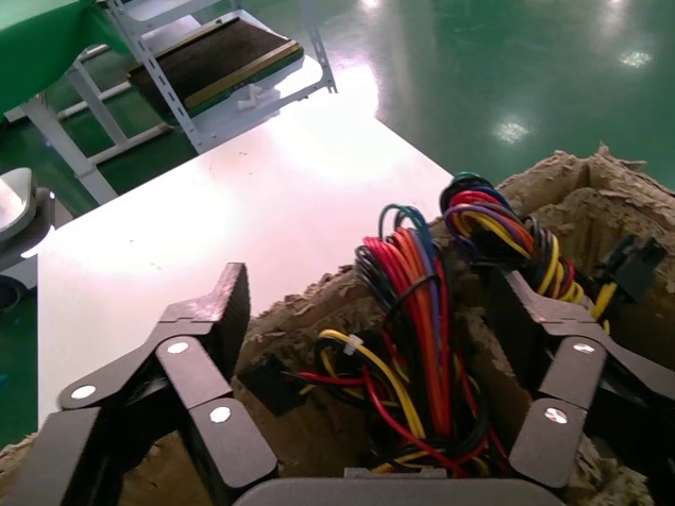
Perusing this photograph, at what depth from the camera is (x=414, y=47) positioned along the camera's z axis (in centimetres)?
233.8

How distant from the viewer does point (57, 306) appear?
66.2 centimetres

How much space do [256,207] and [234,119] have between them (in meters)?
0.875

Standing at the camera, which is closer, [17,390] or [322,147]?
[322,147]

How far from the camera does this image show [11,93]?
1.093m

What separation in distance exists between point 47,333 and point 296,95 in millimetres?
1105

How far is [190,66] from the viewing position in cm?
170.8

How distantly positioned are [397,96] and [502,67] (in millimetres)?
460

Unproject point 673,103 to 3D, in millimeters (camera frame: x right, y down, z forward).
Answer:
(1138, -506, 1558)

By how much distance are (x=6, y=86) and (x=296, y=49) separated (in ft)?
2.880

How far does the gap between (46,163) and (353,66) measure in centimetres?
179.8

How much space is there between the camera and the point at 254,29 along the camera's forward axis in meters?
1.800

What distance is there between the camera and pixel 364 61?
7.884 feet

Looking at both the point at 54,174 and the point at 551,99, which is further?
the point at 54,174

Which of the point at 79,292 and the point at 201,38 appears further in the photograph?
the point at 201,38

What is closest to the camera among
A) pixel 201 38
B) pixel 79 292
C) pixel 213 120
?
pixel 79 292

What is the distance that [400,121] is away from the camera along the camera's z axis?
6.431 ft

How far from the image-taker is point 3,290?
1.690 m

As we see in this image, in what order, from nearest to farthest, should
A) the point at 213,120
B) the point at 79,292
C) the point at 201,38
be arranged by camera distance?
the point at 79,292 < the point at 213,120 < the point at 201,38

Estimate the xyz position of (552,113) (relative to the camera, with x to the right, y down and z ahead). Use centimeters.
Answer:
(79.1, -51.5, 170.4)

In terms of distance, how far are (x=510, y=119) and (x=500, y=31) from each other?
70.6cm

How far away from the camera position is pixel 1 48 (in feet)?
3.377

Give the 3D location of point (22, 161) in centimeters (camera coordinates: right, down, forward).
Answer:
(-183.7, -53.7, 269.5)
